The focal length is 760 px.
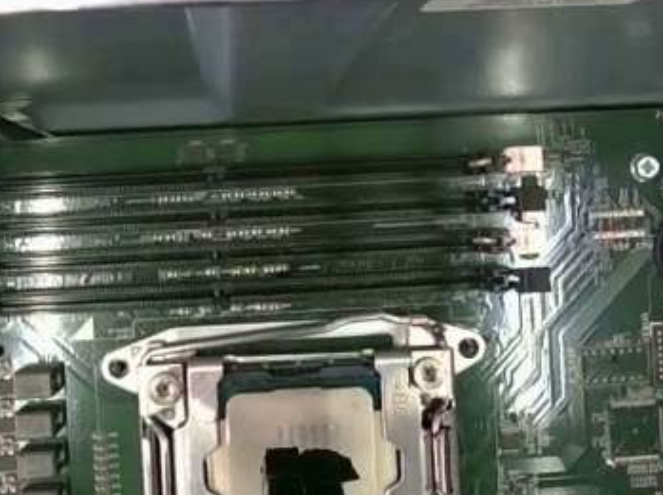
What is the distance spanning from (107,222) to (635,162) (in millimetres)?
145

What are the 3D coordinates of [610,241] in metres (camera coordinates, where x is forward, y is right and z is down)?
(0.216, 0.076, -0.002)

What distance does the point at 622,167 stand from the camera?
0.21 metres

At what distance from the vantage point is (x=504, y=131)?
209 millimetres

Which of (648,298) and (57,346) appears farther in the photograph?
(648,298)

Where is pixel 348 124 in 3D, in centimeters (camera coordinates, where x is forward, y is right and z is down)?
(20.0, 0.4, -3.3)

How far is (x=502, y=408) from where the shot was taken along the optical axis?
21.4cm

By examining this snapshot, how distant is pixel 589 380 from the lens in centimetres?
21.7

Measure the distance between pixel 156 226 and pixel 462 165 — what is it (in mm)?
84

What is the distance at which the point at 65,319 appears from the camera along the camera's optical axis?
7.78 inches

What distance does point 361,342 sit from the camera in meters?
0.21

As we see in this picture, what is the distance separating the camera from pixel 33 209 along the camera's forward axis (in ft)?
0.63

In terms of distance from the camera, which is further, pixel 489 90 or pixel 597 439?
pixel 597 439

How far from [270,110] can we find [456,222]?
2.41 inches

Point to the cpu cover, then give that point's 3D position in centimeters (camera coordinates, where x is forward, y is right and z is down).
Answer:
[164,461], at (19.8, -4.4, 5.6)

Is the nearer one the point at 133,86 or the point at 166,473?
the point at 133,86

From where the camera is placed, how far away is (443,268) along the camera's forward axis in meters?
0.21

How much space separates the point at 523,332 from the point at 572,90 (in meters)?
0.07
